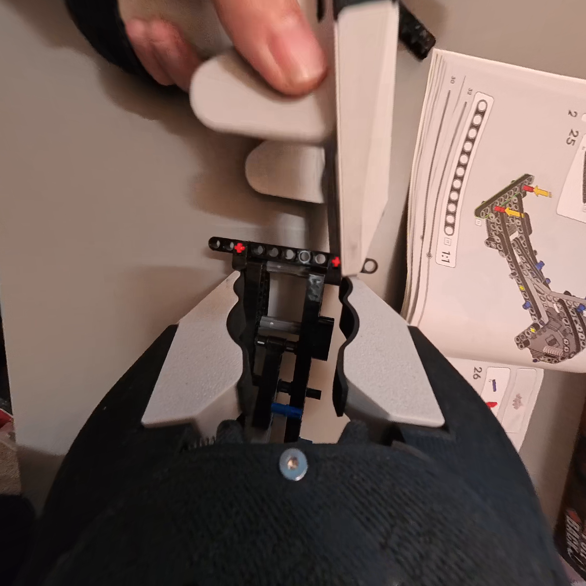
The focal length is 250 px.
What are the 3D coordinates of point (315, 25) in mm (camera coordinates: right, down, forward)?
(6, -78, 71)

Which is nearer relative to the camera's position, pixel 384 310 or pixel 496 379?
pixel 384 310

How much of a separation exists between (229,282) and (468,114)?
0.183m

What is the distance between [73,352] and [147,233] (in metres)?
0.092

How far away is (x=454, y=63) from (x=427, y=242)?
110 millimetres

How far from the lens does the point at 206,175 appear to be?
0.150m

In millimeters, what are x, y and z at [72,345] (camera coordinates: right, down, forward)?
(-142, 33, 158)

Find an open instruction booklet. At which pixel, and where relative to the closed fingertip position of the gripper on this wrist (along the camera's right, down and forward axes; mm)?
(507, 222), offset (143, -33, 12)

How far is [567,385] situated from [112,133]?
36.6cm

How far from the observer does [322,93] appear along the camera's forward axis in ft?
0.226

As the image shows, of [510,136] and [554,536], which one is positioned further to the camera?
[554,536]

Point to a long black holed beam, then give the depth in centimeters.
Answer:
(273, 252), 12.8 centimeters

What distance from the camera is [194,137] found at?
146 millimetres

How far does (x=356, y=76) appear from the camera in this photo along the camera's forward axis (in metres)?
0.061

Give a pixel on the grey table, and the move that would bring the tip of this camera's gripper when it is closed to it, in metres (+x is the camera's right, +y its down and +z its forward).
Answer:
(95, 190), offset (-0.117, -0.046, -0.007)

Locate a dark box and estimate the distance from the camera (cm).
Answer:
[570,523], 20.5 cm

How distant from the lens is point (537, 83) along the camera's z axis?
0.157 metres

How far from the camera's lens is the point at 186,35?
102mm

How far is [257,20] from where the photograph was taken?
0.066m

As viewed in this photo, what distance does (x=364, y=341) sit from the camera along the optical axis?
8.4cm

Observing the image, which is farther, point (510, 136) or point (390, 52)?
point (510, 136)
